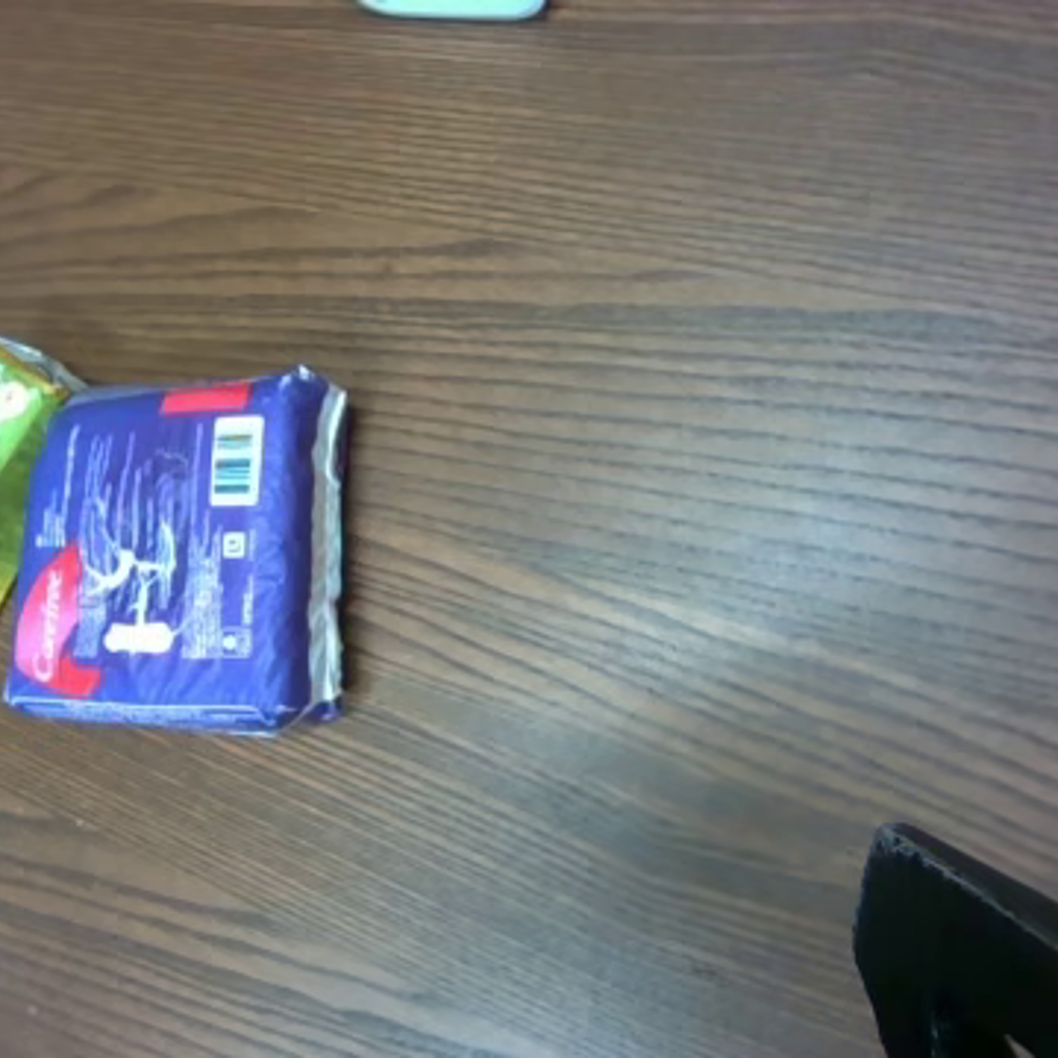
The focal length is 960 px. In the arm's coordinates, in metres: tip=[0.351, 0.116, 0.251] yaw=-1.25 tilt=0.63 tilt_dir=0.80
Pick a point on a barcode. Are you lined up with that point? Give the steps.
Barcode: pixel (239, 427)
Where the gripper would land if lowered straight down: (631, 710)
Offset right in the image ≈ -0.129 m
Offset up in the image ≈ 0.101 m
Image right, in the arm's axes = (cos(yaw), sin(yaw)) = (cos(-1.25), sin(-1.25)) = (0.315, -0.949)
Image up, in the arm's axes = (-sin(yaw), cos(yaw)) = (0.949, 0.315)
Move = offset right × image right + offset up × image up = -0.129 × (0.315, -0.949) + 0.101 × (0.949, 0.315) = (0.055, 0.154) m
Target = tip + move = (0.351, 0.116) + (0.055, 0.154) = (0.406, 0.270) m
Distance to move = √(0.055² + 0.154²) = 0.164 m
Lined up (within 0.02 m)? 0.164 ≥ 0.02, so no
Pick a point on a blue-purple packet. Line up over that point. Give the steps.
Blue-purple packet: pixel (180, 553)
Where the gripper would land if lowered straight down: (631, 710)
Offset right in the image ≈ -0.150 m
Offset up in the image ≈ 0.055 m
Image right, in the arm's axes = (cos(yaw), sin(yaw)) = (cos(-1.25), sin(-1.25)) = (0.315, -0.949)
Image up, in the arm's axes = (-sin(yaw), cos(yaw)) = (0.949, 0.315)
Move = offset right × image right + offset up × image up = -0.150 × (0.315, -0.949) + 0.055 × (0.949, 0.315) = (0.005, 0.160) m
Target = tip + move = (0.351, 0.116) + (0.005, 0.160) = (0.356, 0.276) m
Distance to move = √(0.005² + 0.160²) = 0.160 m
Lined up already (within 0.02 m)? 0.160 ≥ 0.02, so no
